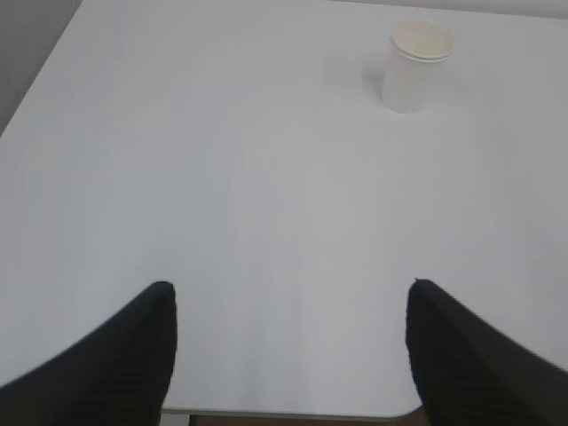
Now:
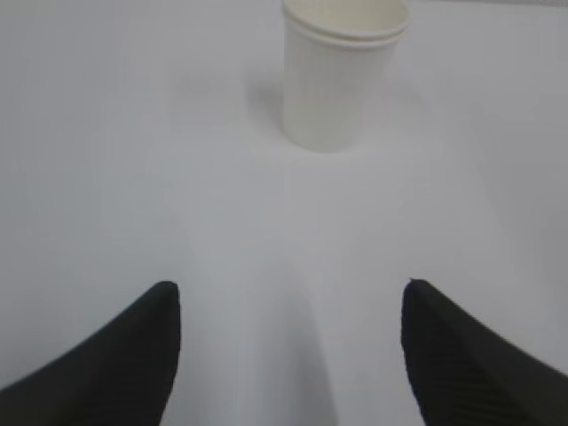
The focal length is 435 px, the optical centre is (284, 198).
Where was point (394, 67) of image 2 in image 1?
[453, 63]
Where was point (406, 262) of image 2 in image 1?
[434, 166]
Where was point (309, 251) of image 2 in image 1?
[388, 156]
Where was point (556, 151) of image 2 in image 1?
[538, 123]
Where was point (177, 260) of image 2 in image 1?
[329, 152]
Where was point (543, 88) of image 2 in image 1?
[548, 84]
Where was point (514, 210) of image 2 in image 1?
[498, 150]
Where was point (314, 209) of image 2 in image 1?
[393, 138]
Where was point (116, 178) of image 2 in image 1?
[300, 115]
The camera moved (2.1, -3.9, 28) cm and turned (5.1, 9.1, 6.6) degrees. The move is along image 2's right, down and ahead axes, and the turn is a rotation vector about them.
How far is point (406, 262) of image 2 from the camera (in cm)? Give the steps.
In image 1: (434, 166)
Lens distortion: small
Without the rotation = (434, 166) rotated by (-5.1, -9.1, -6.6) degrees = (358, 193)
Parallax in y = 193 - 262 = -69 px
Pixels from centre = 193 - 198 = -5 px
Depth = (focal length × move down - pixels from centre × move ahead) / parallax = (435 × (-3.9) - (-5) × 28) / (-69) = (-1696.5 - (-140)) / (-69) = -1556.5 / (-69) = 22.6 cm
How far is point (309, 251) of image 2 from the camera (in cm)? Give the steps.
In image 1: (388, 156)
Lens distortion: small
Without the rotation = (388, 156) rotated by (-5.1, -9.1, -6.6) degrees = (314, 188)
Parallax in y = 188 - 251 = -63 px
Pixels from centre = 188 - 198 = -10 px
Depth = (focal length × move down - pixels from centre × move ahead) / parallax = (435 × (-3.9) - (-10) × 28) / (-63) = (-1696.5 - (-280)) / (-63) = -1416.5 / (-63) = 22.5 cm
